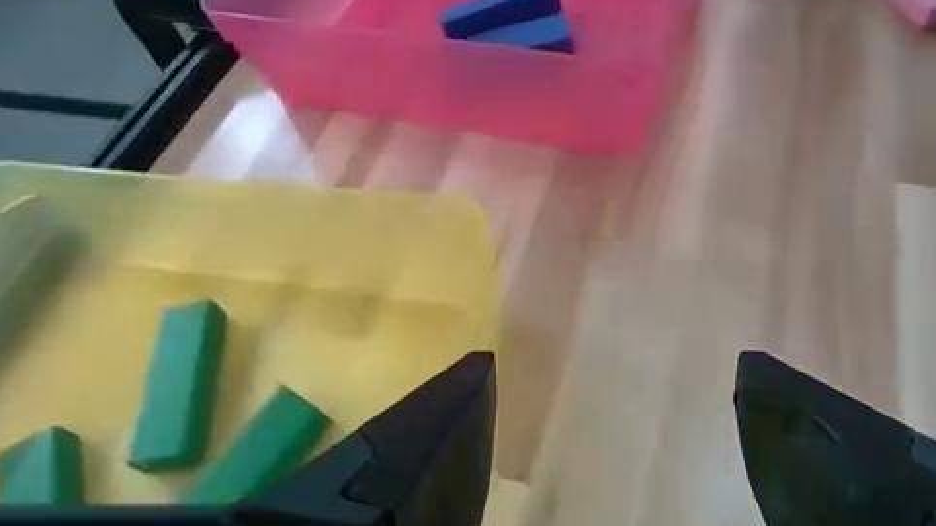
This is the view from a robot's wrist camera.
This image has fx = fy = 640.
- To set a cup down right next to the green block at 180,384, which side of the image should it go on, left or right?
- left
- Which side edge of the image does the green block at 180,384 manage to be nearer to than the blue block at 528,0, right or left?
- left
